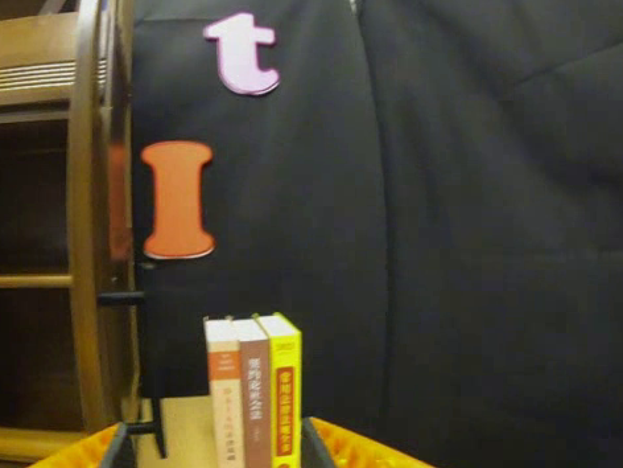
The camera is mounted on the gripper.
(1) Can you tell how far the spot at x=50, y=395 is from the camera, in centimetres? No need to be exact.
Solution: 62 cm
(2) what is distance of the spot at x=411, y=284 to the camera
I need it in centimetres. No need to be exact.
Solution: 110 cm
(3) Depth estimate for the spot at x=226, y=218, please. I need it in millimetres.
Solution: 1042 mm
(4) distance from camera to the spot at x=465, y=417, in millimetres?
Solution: 898 mm
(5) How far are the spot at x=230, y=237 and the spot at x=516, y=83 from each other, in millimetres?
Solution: 803 mm
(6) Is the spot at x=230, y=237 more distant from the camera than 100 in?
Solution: no
